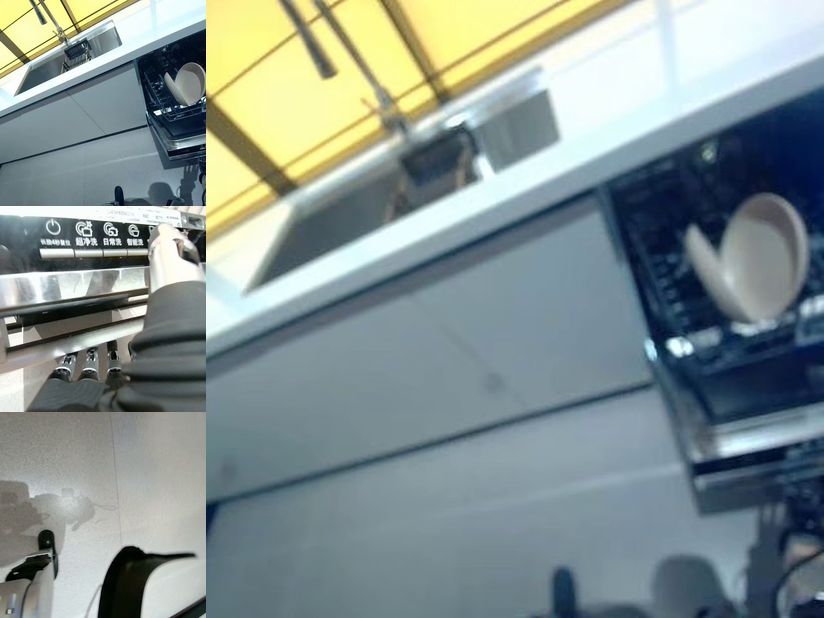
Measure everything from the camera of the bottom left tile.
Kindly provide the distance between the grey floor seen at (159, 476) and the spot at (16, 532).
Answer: 20.4 cm
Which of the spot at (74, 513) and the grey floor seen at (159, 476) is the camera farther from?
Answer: the grey floor seen at (159, 476)
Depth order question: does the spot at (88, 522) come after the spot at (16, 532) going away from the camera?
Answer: yes
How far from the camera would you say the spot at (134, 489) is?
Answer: 18.5 cm
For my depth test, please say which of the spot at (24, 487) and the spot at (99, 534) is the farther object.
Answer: the spot at (99, 534)
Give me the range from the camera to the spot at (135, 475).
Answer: 18.3 cm
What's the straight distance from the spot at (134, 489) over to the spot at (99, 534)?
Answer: 8.1 cm
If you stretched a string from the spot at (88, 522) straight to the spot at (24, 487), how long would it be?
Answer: 8.2 cm
